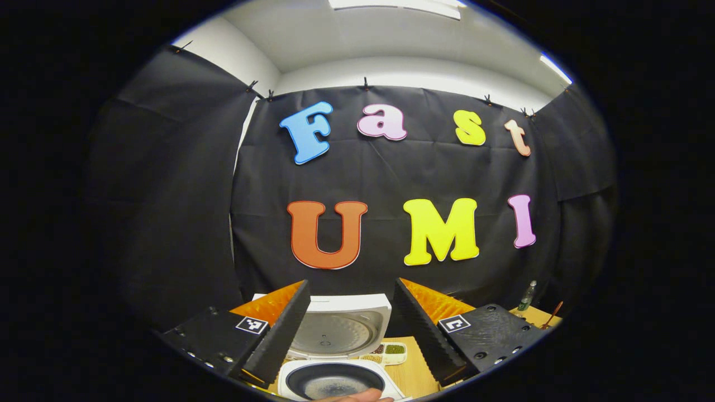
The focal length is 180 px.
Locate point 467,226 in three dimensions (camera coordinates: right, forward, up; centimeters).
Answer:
(42.9, 59.8, -10.0)

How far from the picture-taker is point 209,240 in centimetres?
47.5

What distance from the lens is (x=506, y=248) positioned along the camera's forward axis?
20.90 inches

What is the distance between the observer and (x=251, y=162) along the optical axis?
2.153 feet

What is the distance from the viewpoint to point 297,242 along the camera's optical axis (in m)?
0.608

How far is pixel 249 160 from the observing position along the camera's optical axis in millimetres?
657

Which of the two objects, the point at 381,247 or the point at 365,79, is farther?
the point at 365,79

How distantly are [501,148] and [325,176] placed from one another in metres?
0.847

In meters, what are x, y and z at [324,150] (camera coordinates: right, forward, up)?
(-0.134, 0.684, 0.248)

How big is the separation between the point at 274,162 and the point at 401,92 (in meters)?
0.721

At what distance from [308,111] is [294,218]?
55.6 centimetres

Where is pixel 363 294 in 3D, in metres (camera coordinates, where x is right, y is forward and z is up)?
(0.024, 0.565, -0.366)

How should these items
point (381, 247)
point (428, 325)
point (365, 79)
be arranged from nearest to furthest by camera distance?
point (428, 325), point (381, 247), point (365, 79)

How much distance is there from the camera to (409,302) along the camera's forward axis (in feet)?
0.343

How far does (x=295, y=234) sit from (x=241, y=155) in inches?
18.98

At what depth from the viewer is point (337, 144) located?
691mm

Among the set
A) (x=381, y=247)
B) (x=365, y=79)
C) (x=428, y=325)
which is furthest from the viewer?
(x=365, y=79)

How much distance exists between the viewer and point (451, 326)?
0.058 meters

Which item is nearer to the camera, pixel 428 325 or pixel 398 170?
pixel 428 325

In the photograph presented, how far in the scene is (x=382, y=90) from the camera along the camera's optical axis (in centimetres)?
72.4

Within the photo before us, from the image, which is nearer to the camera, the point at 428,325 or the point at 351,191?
the point at 428,325

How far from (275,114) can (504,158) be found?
1143mm

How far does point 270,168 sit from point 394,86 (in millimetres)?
762
